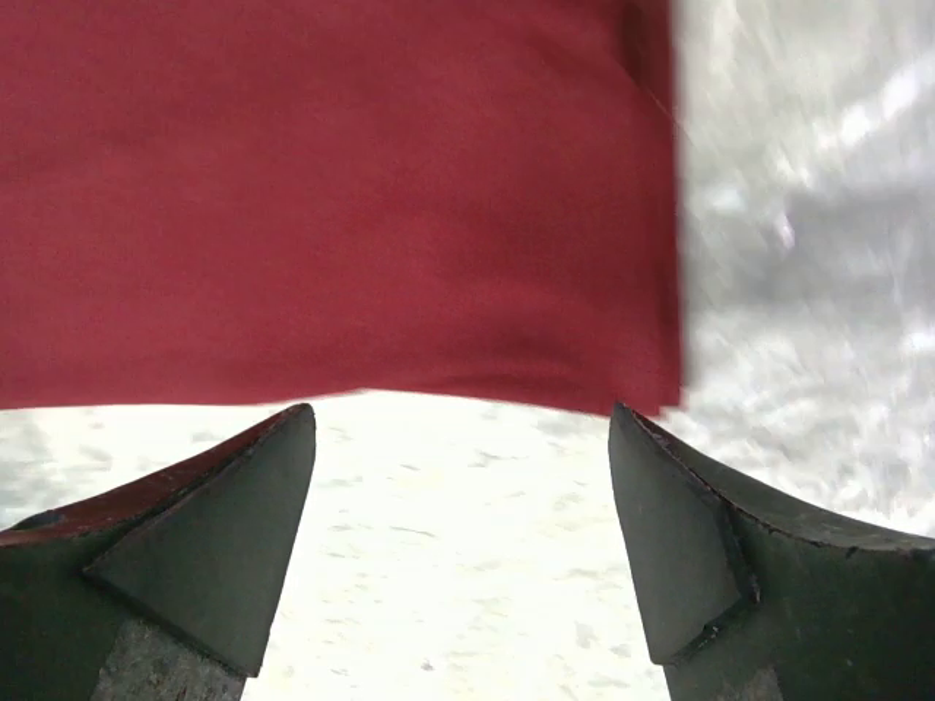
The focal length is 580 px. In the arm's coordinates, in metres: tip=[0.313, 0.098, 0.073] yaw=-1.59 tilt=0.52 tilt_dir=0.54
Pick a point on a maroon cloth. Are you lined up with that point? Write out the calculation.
Maroon cloth: pixel (268, 200)
Going straight down, the gripper lands at: (517, 327)
Error right in the picture ≈ -0.094 m
Error up in the picture ≈ 0.040 m
Picture right, in the arm's axes = (cos(yaw), sin(yaw)) = (cos(-1.59), sin(-1.59)) = (-0.019, -1.000)
Picture up, in the arm's axes = (-sin(yaw), cos(yaw)) = (1.000, -0.019)
Move = error right · picture right + error up · picture up = -0.094 · (-0.019, -1.000) + 0.040 · (1.000, -0.019) = (0.042, 0.093) m
New position = tip + move = (0.313, 0.098) + (0.042, 0.093) = (0.355, 0.191) m
Distance to move = √(0.042² + 0.093²) = 0.102 m
Lined up (within 0.02 m)? 0.102 ≥ 0.02, so no
